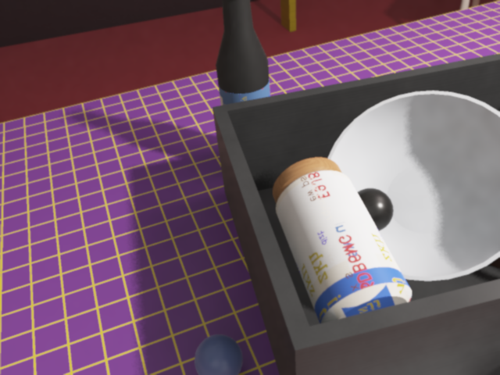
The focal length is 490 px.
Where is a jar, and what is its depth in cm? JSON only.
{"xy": [336, 242], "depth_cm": 33.5}
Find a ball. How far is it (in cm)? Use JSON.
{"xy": [218, 356], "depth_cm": 38.7}
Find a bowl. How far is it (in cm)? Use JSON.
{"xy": [430, 179], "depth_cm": 45.3}
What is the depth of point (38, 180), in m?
0.648
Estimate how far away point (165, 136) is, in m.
0.705
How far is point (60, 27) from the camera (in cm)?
269.7
